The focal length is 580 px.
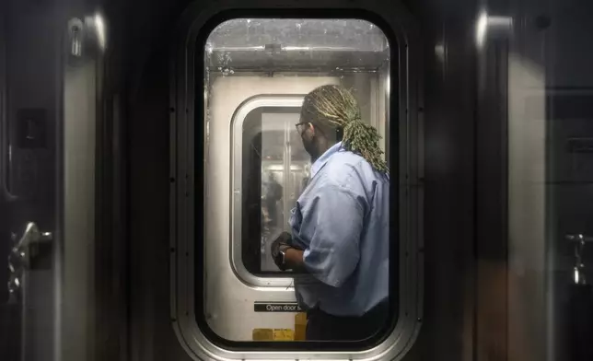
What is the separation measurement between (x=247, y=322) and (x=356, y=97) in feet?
3.04

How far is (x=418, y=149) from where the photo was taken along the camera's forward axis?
1.94 meters

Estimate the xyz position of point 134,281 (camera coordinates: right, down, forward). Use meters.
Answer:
(-0.52, 0.33, 1.89)

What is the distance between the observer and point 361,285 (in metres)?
2.03

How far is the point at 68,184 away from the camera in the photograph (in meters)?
1.62

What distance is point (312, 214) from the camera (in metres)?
2.04

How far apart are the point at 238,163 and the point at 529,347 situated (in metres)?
1.16

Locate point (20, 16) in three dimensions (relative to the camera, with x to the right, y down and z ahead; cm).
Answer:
(-76, -45, 160)

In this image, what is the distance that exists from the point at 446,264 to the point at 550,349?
39cm

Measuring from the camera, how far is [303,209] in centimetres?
206

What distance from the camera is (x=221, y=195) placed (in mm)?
2137

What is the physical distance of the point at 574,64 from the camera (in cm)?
167

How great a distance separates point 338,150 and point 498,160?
56 centimetres

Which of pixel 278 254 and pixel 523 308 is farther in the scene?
pixel 278 254

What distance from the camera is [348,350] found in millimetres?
1986

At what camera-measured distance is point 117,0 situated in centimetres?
180

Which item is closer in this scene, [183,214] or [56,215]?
[56,215]

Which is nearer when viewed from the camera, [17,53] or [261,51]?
[17,53]

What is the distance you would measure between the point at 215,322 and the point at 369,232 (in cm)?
62

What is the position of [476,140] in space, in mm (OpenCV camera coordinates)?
(557, -124, 1804)

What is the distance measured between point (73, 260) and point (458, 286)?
3.85 ft
